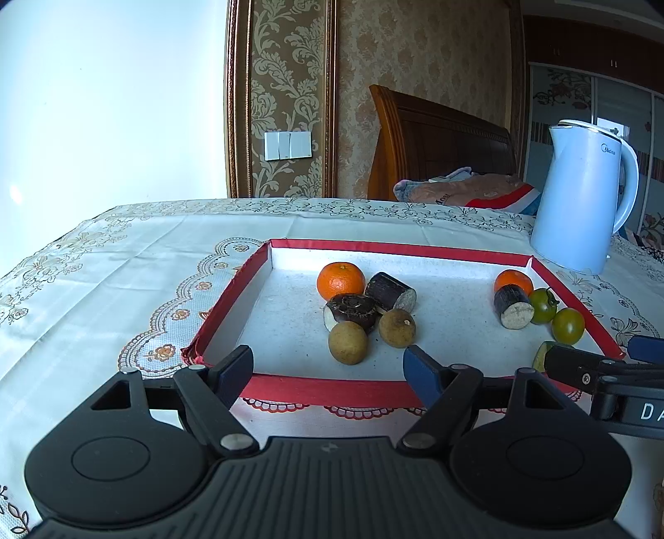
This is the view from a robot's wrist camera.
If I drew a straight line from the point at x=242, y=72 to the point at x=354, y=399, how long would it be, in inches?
35.2 inches
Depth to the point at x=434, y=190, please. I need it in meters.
1.109 meters
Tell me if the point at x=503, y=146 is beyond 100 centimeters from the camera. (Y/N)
Y
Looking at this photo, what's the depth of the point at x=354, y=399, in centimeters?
17.1 centimeters
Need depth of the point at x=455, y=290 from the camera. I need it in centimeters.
30.5 centimeters
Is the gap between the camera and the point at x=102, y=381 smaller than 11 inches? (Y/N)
Y
